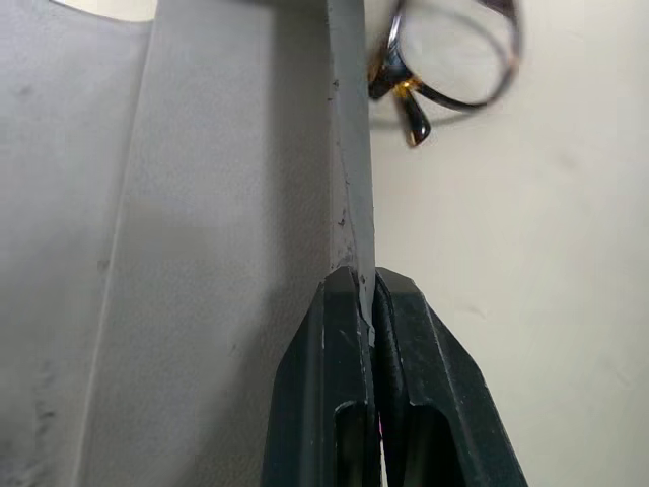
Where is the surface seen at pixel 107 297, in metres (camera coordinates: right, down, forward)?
(-0.054, 0.013, 0.098)

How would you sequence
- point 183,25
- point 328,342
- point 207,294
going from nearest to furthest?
point 328,342 → point 207,294 → point 183,25

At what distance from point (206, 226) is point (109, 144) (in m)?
0.04

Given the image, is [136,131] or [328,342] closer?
[328,342]

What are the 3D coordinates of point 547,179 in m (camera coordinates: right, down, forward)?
(0.068, -0.020, 0.123)

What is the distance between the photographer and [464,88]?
13.4 cm

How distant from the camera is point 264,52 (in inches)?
5.08

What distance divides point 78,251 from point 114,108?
1.93 inches

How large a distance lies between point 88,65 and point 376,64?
0.10 metres

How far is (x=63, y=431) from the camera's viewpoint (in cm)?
8.5

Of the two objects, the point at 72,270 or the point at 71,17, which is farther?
the point at 71,17

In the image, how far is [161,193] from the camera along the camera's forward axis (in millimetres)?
110

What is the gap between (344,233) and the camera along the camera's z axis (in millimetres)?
92

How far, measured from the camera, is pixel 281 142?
0.12 metres

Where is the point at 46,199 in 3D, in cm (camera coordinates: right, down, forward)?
(-7.9, -1.3, 11.2)

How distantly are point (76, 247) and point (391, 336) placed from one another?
8.7cm

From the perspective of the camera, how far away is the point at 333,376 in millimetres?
61

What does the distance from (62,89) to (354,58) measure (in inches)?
3.74

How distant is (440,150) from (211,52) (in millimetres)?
81

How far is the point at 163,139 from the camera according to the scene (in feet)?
0.39

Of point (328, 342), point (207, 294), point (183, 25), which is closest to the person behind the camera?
point (328, 342)

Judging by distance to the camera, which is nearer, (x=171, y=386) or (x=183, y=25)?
(x=171, y=386)

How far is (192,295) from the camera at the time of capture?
98mm
